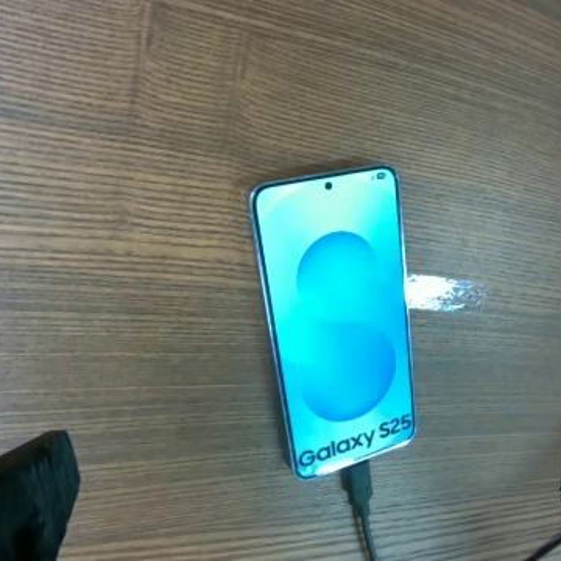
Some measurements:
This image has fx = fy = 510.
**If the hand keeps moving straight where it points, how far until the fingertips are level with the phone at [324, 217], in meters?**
about 0.140 m

